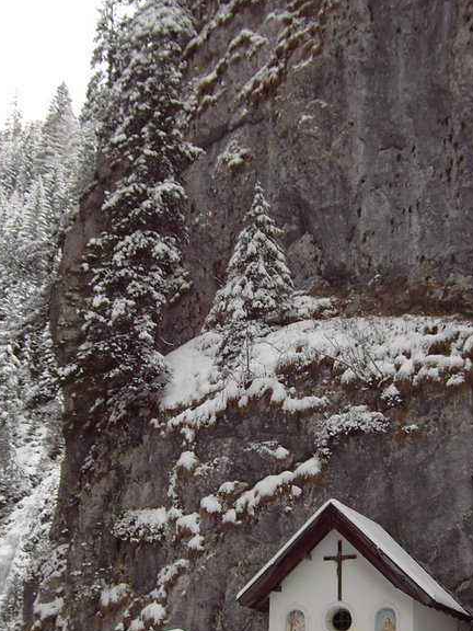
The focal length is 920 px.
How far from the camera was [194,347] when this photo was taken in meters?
33.9

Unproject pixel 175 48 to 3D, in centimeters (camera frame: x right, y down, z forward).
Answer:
(-254, -1111, 3915)

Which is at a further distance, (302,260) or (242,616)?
(302,260)

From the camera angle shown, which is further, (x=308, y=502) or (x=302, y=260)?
(x=302, y=260)

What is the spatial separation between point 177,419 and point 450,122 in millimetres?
13169

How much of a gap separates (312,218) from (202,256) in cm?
517

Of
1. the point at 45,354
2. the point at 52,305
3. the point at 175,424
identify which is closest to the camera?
the point at 175,424

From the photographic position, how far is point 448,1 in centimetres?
3008

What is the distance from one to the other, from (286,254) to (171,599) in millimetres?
12387

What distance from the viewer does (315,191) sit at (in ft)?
106

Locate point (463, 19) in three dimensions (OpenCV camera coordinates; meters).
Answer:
(7.12, -9.27, 29.46)

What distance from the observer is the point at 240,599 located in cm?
2358

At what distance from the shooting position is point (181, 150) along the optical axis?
121ft

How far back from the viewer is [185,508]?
96.9 feet

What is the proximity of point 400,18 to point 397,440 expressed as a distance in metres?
14.6

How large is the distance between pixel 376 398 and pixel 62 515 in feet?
50.8

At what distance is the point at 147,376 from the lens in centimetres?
3292

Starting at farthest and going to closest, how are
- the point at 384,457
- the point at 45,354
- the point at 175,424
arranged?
the point at 45,354 > the point at 175,424 > the point at 384,457

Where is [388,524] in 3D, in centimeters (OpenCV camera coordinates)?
(423, 582, 2544)

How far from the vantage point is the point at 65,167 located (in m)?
67.6

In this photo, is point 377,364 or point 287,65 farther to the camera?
point 287,65

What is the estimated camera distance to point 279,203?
33.3 m

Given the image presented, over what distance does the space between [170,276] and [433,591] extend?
17.8 metres
